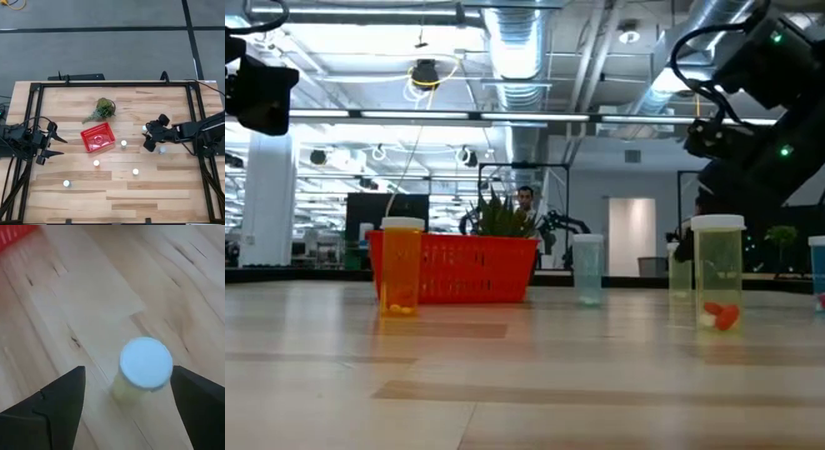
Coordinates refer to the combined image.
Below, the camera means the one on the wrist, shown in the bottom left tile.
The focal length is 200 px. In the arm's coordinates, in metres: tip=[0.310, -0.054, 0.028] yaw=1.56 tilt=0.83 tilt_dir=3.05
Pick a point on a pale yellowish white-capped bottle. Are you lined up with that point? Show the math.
Pale yellowish white-capped bottle: at (145, 365)
Spot straight below the gripper: (129, 373)
Offset right in the picture ≈ 0.005 m
Offset up in the picture ≈ -0.001 m
Picture right, in the arm's axes = (cos(yaw), sin(yaw)) = (cos(1.56), sin(1.56)) = (0.011, 1.000)
Picture up, in the arm's axes = (-sin(yaw), cos(yaw)) = (-1.000, 0.011)
Move = offset right × picture right + offset up × picture up = 0.005 × (0.011, 1.000) + (-0.001) × (-1.000, 0.011) = (0.001, 0.005) m
Target = tip + move = (0.310, -0.054) + (0.001, 0.005) = (0.311, -0.049) m
Length of the move = √(0.001² + 0.005²) = 0.005 m
Lined up (within 0.02 m)? 0.005 < 0.02, so yes
